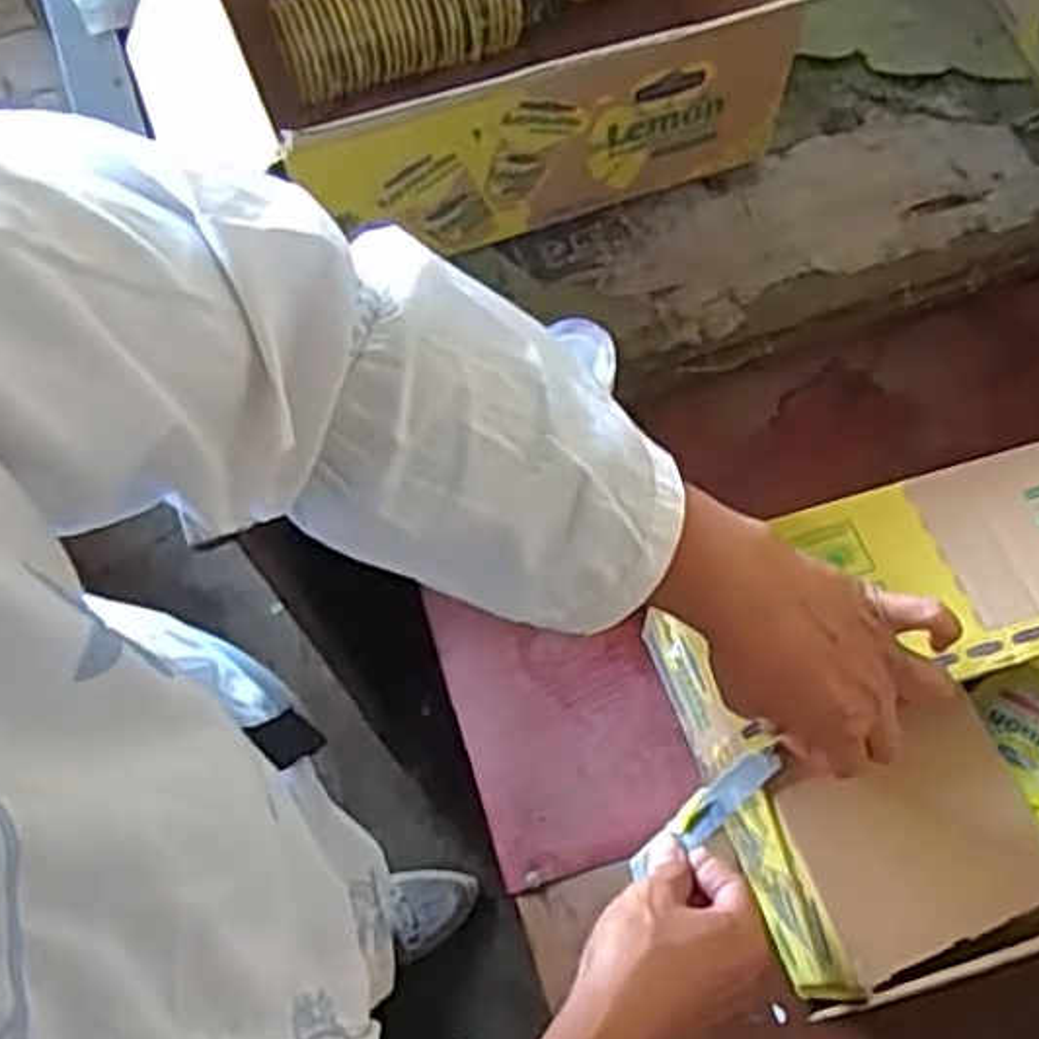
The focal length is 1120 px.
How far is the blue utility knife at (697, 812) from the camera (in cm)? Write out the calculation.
Edges: (633, 881), (777, 746)
Actual size across the view ≈ 9.9 cm
Apparent size = √((777 − 633)² + (881 − 746)²) = 197 px
Distance from the camera = focal length × actual size / apparent size = 1120 × 9.9 / 197 = 56.3 cm
